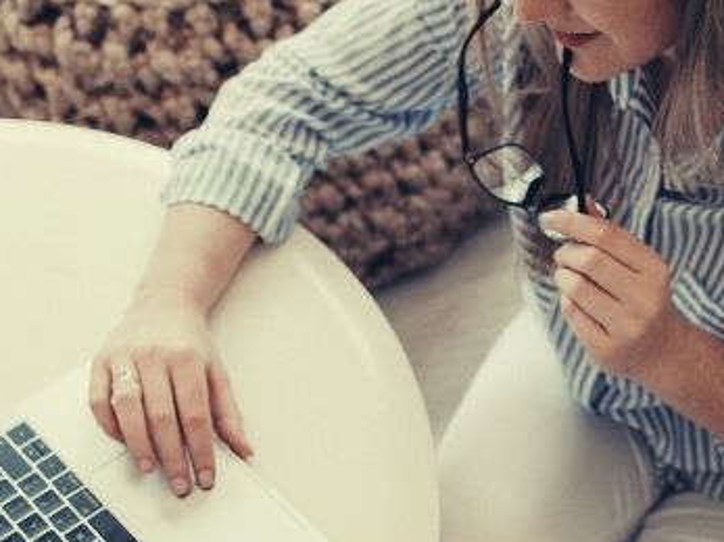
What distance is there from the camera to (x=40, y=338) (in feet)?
2.93

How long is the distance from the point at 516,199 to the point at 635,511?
0.90ft

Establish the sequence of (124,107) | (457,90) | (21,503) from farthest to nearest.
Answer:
(124,107) → (457,90) → (21,503)

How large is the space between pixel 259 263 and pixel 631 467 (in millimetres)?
319

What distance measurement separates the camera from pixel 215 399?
2.76ft

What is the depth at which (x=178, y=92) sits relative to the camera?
1327mm

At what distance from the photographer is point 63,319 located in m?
0.90

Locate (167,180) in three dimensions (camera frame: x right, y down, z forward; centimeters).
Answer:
(-13, -6, 96)

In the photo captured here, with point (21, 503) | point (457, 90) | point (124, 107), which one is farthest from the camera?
point (124, 107)

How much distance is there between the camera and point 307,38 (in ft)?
3.22

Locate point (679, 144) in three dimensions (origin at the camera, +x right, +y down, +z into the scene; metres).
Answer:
(0.19, -0.07, 0.86)

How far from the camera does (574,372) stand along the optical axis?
3.36 feet

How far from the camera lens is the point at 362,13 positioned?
96 centimetres

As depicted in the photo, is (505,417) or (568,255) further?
(505,417)

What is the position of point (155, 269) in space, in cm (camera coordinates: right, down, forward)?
(-13, 0, 89)

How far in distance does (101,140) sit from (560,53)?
0.32m

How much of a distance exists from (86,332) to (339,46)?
0.25 metres

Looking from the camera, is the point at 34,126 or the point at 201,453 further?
the point at 34,126

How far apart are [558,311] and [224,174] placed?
0.26 meters

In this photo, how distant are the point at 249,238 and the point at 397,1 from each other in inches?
7.3

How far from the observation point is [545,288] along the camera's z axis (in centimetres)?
101

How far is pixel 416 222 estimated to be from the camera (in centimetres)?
149

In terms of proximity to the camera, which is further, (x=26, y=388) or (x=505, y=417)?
(x=505, y=417)
